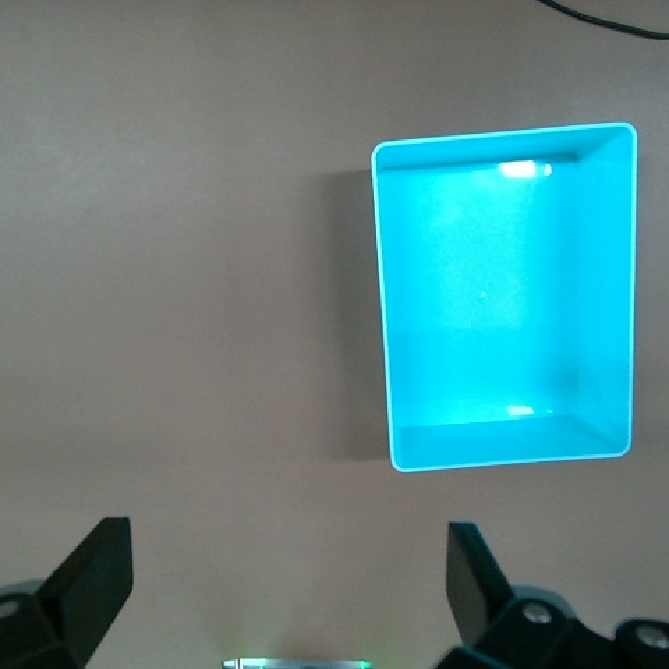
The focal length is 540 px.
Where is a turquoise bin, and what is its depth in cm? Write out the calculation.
Position in the image: (508, 229)
Opposite edges: (382, 305), (633, 289)
Size in pixels = sqrt((633 - 382)^2 + (305 - 289)^2) = 252 px
Actual size ≈ 24.8 cm
Depth = focal length * actual size / size in pixels = 540 * 24.8 / 252 = 53.1 cm
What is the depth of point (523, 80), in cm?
56.6
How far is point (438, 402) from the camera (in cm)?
62.2
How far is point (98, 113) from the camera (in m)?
0.58
